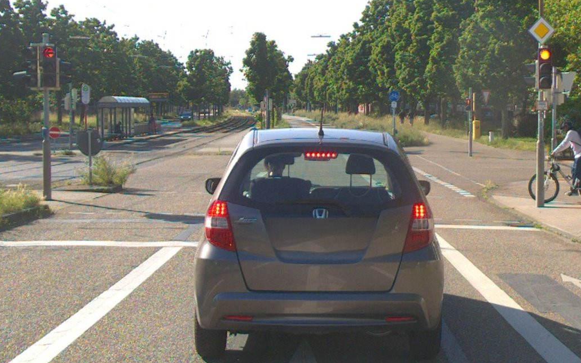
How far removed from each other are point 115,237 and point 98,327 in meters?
5.88

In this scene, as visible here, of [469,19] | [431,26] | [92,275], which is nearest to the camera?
[92,275]

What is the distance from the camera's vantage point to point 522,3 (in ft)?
175

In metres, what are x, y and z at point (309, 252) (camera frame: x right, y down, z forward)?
(0.12, 0.42, 5.73)

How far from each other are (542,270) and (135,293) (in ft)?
15.3

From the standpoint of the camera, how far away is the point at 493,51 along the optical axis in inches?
2033

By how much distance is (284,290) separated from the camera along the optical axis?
5.74 metres

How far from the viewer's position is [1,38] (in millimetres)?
77360

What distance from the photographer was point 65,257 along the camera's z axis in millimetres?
11090

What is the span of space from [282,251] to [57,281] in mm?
4418

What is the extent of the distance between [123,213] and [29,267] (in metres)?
6.39

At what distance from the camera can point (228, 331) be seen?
5.54m

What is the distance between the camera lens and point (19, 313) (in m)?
7.77

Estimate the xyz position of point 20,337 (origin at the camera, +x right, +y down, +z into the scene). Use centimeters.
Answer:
(-198, 109, 692)

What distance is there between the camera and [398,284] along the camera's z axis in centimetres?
571

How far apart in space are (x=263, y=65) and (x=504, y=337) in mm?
49936

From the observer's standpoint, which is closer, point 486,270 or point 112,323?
point 112,323

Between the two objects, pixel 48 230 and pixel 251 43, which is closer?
pixel 48 230

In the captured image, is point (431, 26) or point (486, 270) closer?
point (486, 270)

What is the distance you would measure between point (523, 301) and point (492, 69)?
4462 cm

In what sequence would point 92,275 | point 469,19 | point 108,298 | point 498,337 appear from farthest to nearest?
1. point 469,19
2. point 92,275
3. point 108,298
4. point 498,337

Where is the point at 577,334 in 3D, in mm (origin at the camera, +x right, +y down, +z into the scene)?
(2228, 1131, 7004)

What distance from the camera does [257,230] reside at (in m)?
5.72
